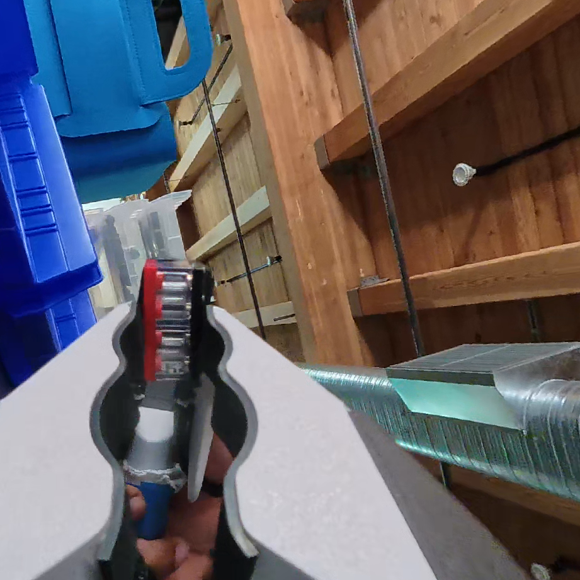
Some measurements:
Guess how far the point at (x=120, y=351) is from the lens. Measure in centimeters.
10.6 cm
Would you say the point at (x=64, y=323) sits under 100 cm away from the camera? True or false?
true
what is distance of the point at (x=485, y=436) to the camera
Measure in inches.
94.7 in
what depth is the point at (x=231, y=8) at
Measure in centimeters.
451.6 cm
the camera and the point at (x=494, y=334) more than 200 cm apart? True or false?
true
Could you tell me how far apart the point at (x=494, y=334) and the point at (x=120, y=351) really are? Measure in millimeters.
3695 mm
